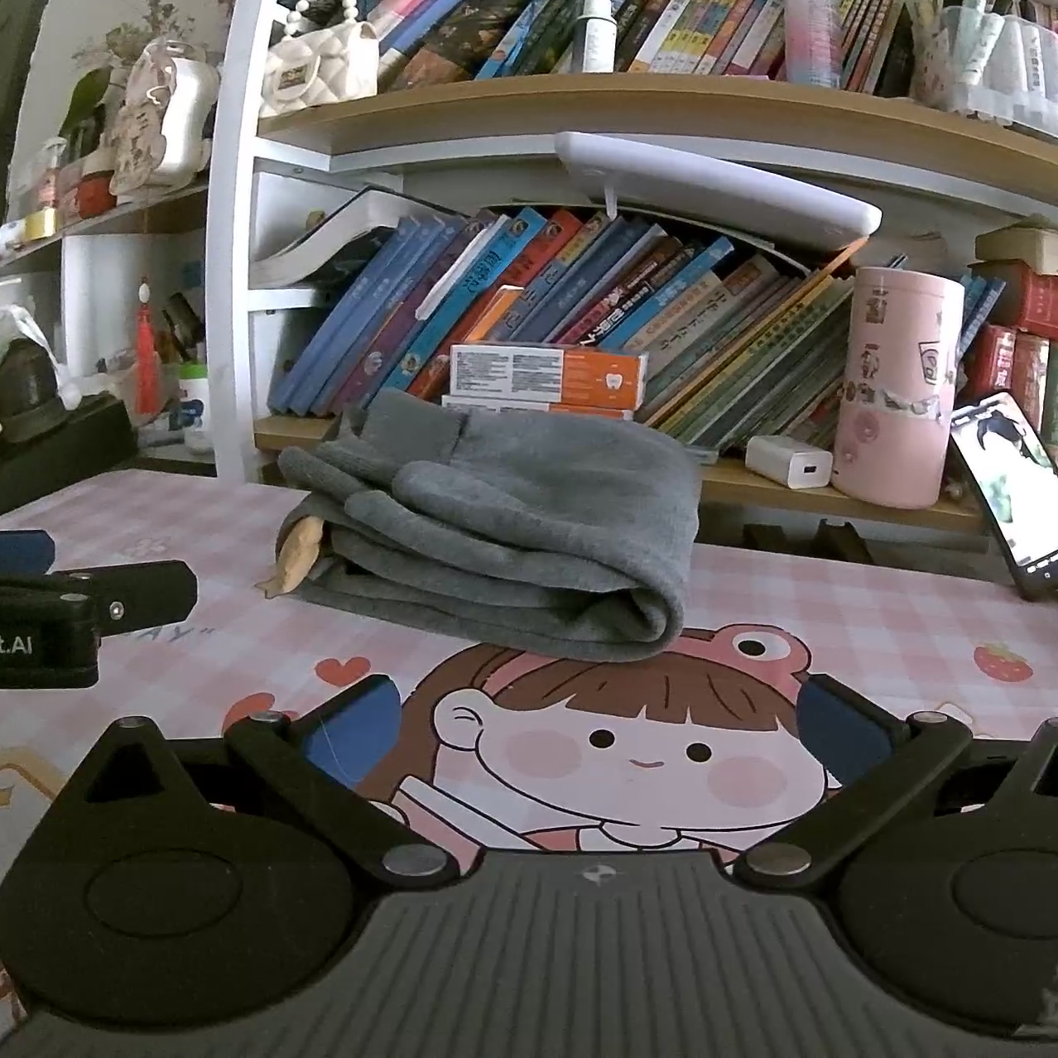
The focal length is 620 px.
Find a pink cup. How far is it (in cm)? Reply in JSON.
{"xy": [898, 388], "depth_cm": 36.0}
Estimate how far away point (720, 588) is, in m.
0.35
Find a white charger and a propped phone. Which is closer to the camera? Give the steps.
White charger: pixel (786, 462), depth ≈ 40.7 cm
Propped phone: pixel (1021, 496), depth ≈ 36.8 cm
Depths: 36.8 < 40.7
Closer to the camera: propped phone
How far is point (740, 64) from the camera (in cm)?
37.1
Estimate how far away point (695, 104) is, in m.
0.36
